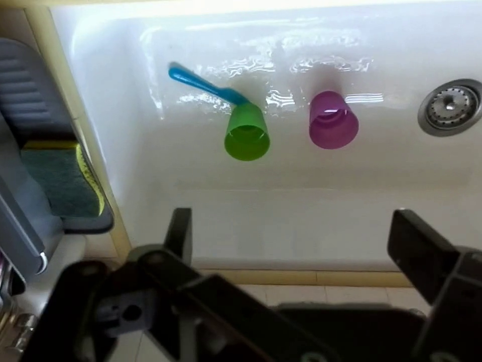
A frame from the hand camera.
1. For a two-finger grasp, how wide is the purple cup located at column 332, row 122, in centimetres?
About 7.3 centimetres across.
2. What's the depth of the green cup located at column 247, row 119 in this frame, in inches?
It's 24.3 inches away.
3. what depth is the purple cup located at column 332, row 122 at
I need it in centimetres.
Maybe 58.5 centimetres.
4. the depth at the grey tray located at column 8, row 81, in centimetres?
That's 42.4 centimetres.
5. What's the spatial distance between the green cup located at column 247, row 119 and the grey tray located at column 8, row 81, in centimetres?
Somewhere around 34.7 centimetres.
